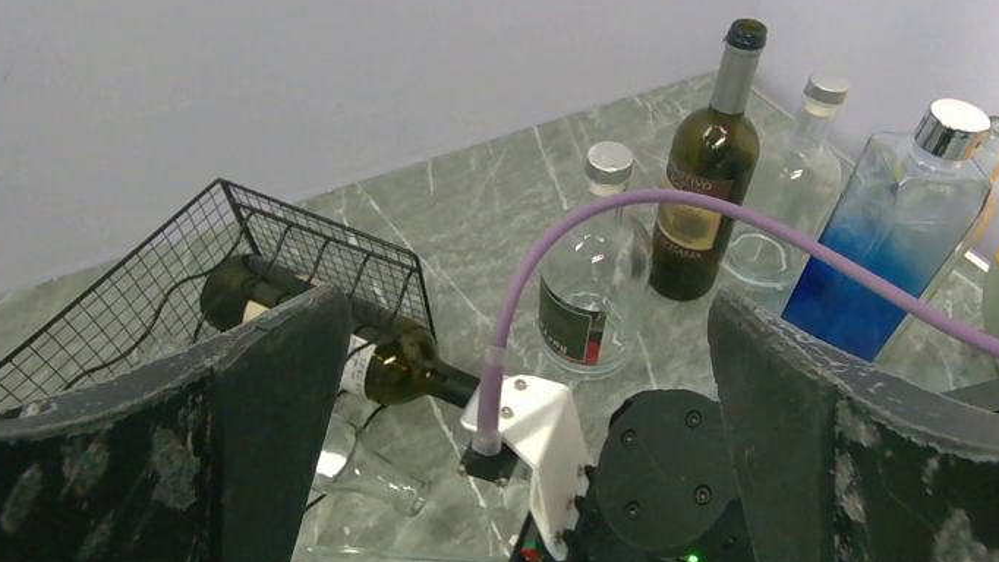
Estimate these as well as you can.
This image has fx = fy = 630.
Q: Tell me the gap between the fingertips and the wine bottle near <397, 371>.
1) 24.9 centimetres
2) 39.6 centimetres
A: 2
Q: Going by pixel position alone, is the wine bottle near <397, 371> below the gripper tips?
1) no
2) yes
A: 2
